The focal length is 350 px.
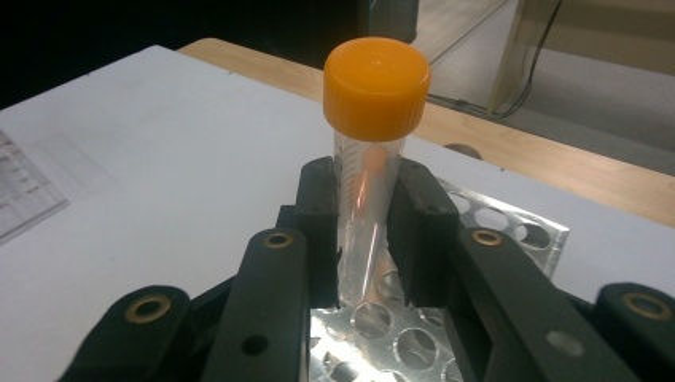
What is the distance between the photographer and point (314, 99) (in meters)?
0.486

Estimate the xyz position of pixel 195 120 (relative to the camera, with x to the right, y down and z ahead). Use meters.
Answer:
(-0.178, -0.089, 0.434)

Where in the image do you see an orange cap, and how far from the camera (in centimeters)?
(376,85), 5.6 centimeters

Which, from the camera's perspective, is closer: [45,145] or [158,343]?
[158,343]

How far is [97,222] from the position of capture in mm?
323

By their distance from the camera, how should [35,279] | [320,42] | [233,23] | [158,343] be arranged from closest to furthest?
[158,343], [35,279], [233,23], [320,42]

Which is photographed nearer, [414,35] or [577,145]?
[577,145]

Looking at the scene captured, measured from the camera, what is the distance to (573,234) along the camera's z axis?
0.281 m

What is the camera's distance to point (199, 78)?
0.509 meters

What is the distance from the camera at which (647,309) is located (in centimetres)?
5.8

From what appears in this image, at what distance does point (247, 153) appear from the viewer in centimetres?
38.0

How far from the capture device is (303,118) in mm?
420

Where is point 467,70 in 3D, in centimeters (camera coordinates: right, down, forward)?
(70.5, -65.0, 186.8)

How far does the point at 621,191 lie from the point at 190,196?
1.387ft

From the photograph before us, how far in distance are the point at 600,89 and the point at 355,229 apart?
202.8 cm

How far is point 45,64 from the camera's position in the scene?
77.9 centimetres

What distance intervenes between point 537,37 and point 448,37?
1035 millimetres

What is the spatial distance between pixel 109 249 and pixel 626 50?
1461 mm
